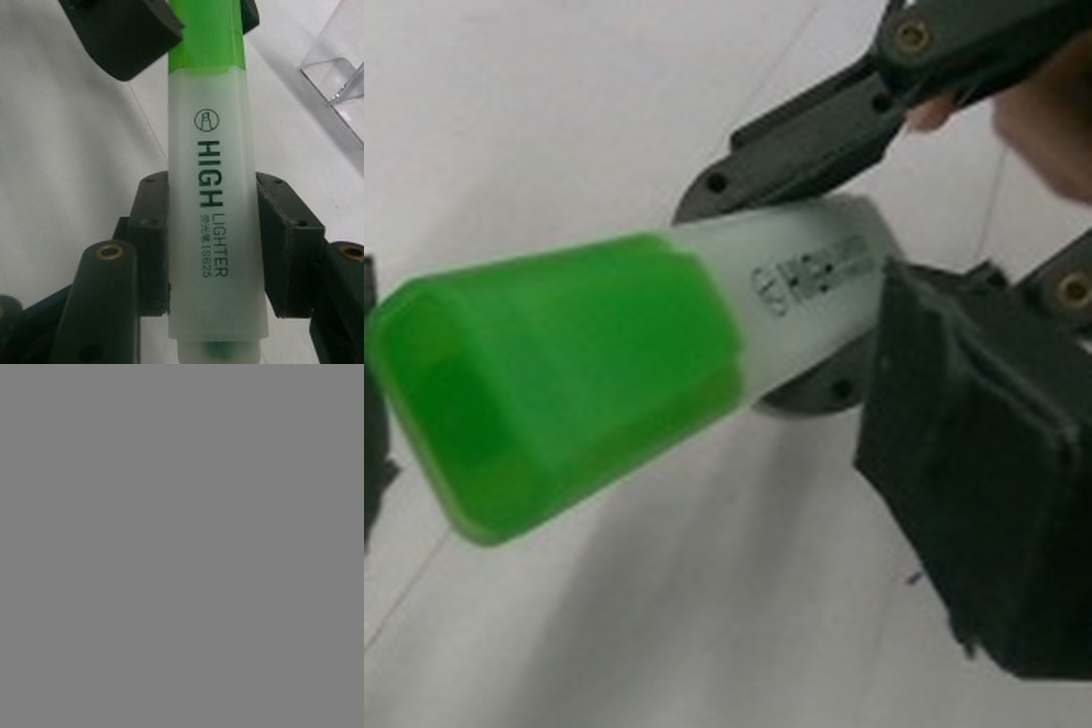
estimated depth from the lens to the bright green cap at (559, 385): 85 millimeters
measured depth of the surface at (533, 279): 88 millimeters
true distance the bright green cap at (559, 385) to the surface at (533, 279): 11 millimeters
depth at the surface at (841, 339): 139 millimeters
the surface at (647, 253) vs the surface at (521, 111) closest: The surface at (647, 253)
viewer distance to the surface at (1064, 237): 366 millimeters
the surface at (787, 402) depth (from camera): 141 millimeters
